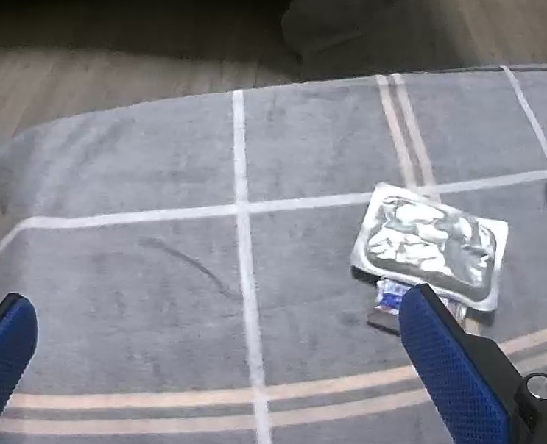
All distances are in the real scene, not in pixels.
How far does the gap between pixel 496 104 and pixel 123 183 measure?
0.304 meters

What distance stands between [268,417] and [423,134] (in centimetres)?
22.6

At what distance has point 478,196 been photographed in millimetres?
298

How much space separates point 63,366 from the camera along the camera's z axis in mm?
229

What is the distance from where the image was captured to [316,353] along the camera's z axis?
0.244 metres

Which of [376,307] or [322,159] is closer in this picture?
[376,307]

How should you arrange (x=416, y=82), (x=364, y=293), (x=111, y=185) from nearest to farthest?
(x=364, y=293), (x=111, y=185), (x=416, y=82)

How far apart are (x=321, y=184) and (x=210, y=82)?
43.0cm

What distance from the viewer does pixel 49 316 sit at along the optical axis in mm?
243

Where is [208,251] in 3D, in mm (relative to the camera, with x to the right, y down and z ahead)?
(-39, 18, 273)

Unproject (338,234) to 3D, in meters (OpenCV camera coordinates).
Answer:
(0.041, 0.008, 0.282)

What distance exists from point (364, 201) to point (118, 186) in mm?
164

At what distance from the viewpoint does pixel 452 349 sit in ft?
0.300

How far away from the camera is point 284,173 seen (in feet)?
0.996

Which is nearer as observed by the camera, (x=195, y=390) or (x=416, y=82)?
(x=195, y=390)

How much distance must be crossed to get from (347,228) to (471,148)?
0.124 m

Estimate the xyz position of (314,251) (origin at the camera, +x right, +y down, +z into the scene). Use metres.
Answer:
(0.025, 0.018, 0.276)

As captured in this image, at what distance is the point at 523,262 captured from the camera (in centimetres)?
27.3

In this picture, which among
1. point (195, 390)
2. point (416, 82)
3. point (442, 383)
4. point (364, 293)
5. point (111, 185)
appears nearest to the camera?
point (442, 383)

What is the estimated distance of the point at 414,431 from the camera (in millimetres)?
222

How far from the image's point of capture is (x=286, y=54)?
2.309 ft

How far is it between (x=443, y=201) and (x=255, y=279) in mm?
139

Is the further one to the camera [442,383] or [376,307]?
[376,307]
